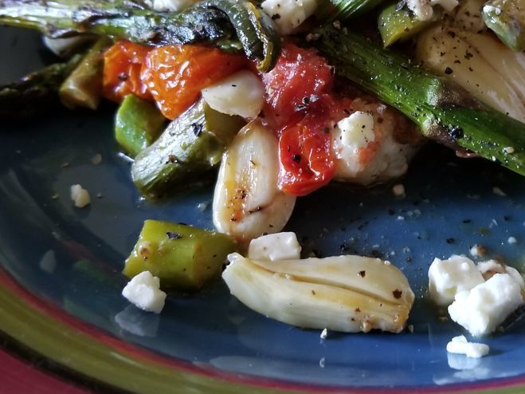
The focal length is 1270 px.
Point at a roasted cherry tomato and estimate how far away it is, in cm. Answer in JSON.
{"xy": [185, 74], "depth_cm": 25.5}
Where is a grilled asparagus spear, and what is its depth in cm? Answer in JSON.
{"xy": [503, 139], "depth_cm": 24.2}
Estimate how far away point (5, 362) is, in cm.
20.0
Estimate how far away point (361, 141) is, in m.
0.25
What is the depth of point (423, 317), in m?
0.23
